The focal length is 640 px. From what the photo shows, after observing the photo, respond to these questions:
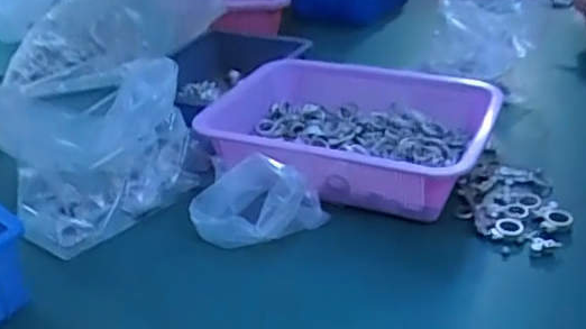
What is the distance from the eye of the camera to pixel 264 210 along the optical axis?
1.971 ft

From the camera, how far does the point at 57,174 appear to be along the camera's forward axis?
2.231 ft

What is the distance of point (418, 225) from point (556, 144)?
0.218m

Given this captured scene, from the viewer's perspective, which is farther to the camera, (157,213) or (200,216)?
(157,213)

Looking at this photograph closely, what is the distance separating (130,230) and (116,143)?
0.307 ft

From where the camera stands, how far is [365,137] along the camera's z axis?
2.296 feet

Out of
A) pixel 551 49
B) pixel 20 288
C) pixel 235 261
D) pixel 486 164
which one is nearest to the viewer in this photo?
pixel 20 288

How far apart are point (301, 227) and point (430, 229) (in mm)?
124

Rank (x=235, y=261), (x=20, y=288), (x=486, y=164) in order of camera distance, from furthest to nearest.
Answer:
1. (x=486, y=164)
2. (x=235, y=261)
3. (x=20, y=288)

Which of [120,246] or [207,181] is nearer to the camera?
[120,246]

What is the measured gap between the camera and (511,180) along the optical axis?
65.7cm

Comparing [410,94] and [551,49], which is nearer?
[410,94]

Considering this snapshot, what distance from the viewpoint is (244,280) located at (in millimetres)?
603

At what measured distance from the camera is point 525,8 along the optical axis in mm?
721

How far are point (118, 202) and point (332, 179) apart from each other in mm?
236

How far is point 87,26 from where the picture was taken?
1.048 m

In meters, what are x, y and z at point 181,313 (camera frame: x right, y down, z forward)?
(-0.102, 0.137, 0.587)

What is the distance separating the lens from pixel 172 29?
1046 mm

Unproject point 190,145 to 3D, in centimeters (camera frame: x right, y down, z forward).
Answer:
(-11.9, -2.2, 74.0)

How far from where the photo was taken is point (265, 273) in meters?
0.601

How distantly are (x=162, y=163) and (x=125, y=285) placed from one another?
0.166 m

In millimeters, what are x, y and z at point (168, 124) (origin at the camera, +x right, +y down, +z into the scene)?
(-141, -46, 728)

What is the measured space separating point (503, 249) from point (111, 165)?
413mm
